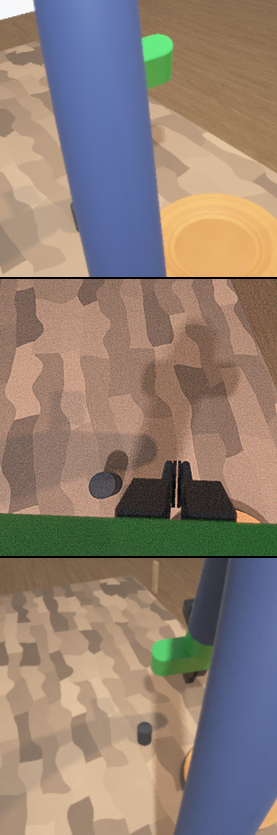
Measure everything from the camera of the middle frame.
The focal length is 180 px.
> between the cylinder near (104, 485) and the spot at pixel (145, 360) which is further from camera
the spot at pixel (145, 360)
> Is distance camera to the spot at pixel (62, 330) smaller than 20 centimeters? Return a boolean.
false
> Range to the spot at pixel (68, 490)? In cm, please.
29.6 centimeters
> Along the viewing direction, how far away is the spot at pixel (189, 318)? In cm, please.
38.0 centimeters
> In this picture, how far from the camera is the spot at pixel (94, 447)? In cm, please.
31.3 centimeters
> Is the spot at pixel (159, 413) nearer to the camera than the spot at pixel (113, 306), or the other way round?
the spot at pixel (159, 413)
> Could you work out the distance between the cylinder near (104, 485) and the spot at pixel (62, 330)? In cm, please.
32.0 centimeters
